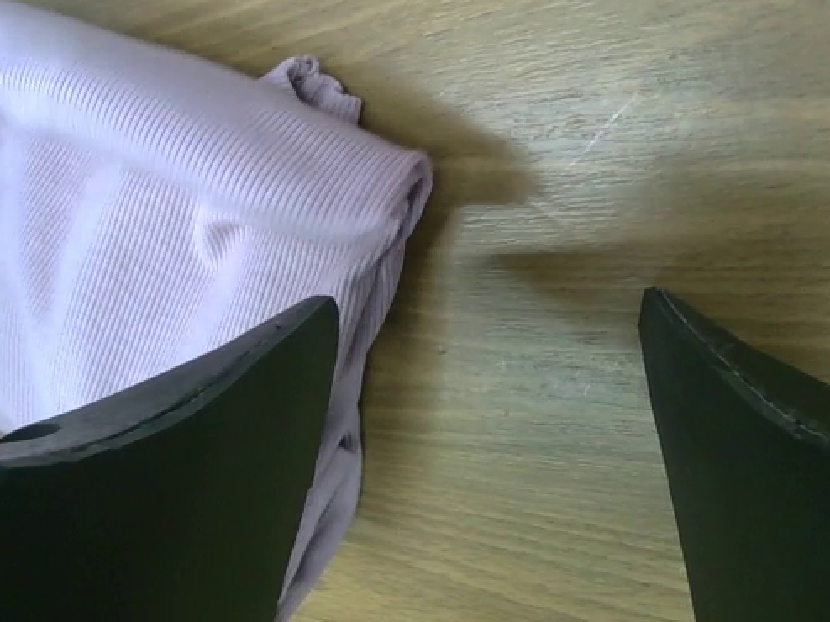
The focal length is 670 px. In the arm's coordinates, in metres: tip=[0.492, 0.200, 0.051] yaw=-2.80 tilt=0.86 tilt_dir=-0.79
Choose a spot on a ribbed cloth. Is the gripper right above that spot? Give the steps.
Ribbed cloth: pixel (165, 197)
Where the gripper would land: (522, 292)
Gap right in the picture: about -0.086 m
Gap up in the picture: about 0.024 m
Picture right, in the arm's axes = (cos(yaw), sin(yaw)) = (cos(-2.80), sin(-2.80)) = (-0.942, -0.335)
Picture up, in the arm's axes = (-sin(yaw), cos(yaw)) = (0.335, -0.942)
Move = gap right * picture right + gap up * picture up = -0.086 * (-0.942, -0.335) + 0.024 * (0.335, -0.942) = (0.089, 0.006) m
Goal = tip + move = (0.492, 0.200) + (0.089, 0.006) = (0.581, 0.206) m
Distance to move = sqrt(0.089^2 + 0.006^2) = 0.089 m
Lined up (within 0.02 m)? 0.089 >= 0.02, so no
